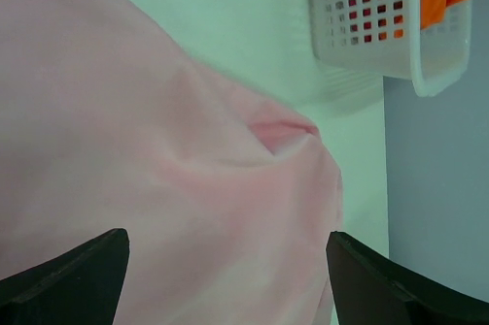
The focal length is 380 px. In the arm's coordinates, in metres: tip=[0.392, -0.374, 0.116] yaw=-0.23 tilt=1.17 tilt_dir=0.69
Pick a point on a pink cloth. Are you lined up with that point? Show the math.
Pink cloth: pixel (81, 128)
Spot straight below the gripper: (98, 221)
Error right in the picture ≈ -0.010 m
Error up in the picture ≈ 0.048 m
Picture right, in the arm's axes = (cos(yaw), sin(yaw)) = (cos(-0.23), sin(-0.23)) = (0.974, -0.228)
Picture up, in the arm's axes = (-sin(yaw), cos(yaw)) = (0.228, 0.974)
Move = error right × picture right + error up × picture up = -0.010 × (0.974, -0.228) + 0.048 × (0.228, 0.974) = (0.001, 0.049) m
New position = tip + move = (0.392, -0.374) + (0.001, 0.049) = (0.393, -0.325) m
Length of the move = √(0.001² + 0.049²) = 0.049 m
Lined up (within 0.02 m)? 0.049 ≥ 0.02, so no
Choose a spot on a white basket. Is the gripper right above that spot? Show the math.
White basket: pixel (366, 4)
Spot straight below the gripper: (98, 221)
Error right in the picture ≈ 0.203 m
Error up in the picture ≈ 0.166 m
Picture right, in the arm's axes = (cos(yaw), sin(yaw)) = (cos(-0.23), sin(-0.23)) = (0.974, -0.228)
Picture up, in the arm's axes = (-sin(yaw), cos(yaw)) = (0.228, 0.974)
Move = error right × picture right + error up × picture up = 0.203 × (0.974, -0.228) + 0.166 × (0.228, 0.974) = (0.236, 0.115) m
New position = tip + move = (0.392, -0.374) + (0.236, 0.115) = (0.628, -0.259) m
Length of the move = √(0.236² + 0.115²) = 0.263 m
Lined up (within 0.02 m)? 0.263 ≥ 0.02, so no
